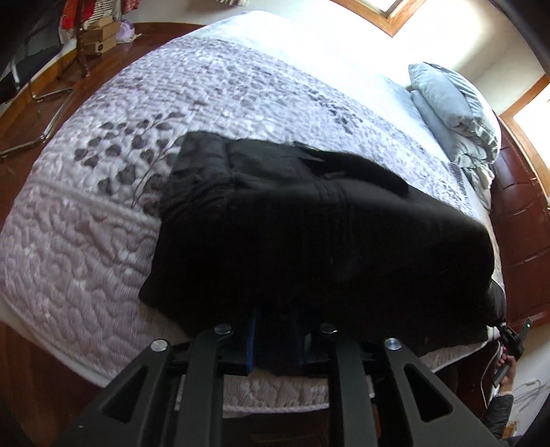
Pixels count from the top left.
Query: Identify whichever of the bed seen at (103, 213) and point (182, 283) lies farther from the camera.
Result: bed seen at (103, 213)
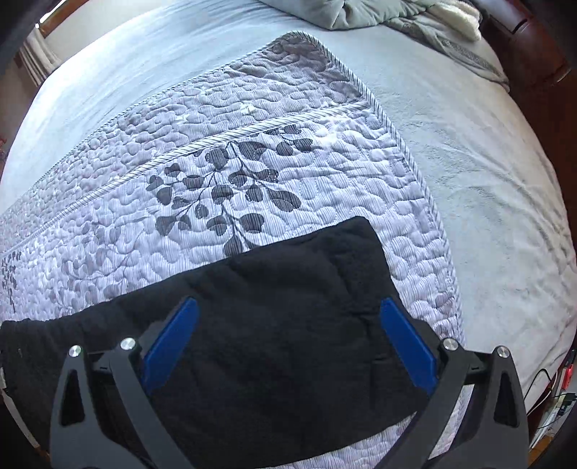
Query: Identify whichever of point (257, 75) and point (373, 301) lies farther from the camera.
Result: point (257, 75)
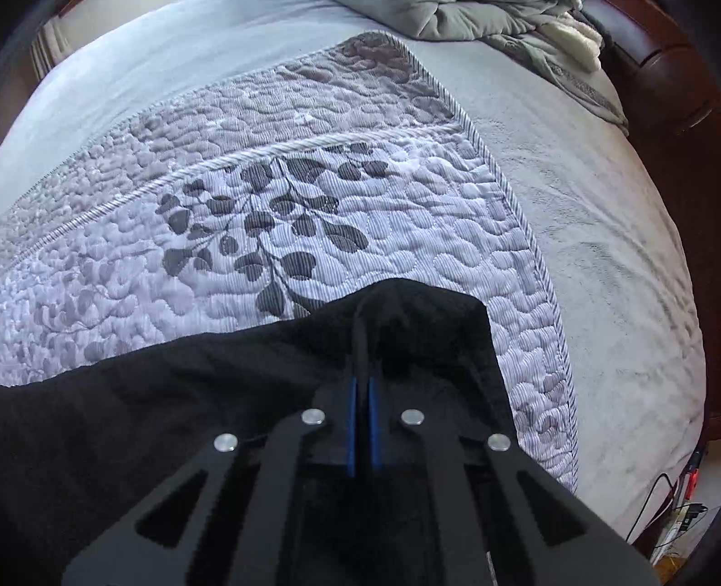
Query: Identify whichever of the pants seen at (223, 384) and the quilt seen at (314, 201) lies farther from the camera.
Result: quilt
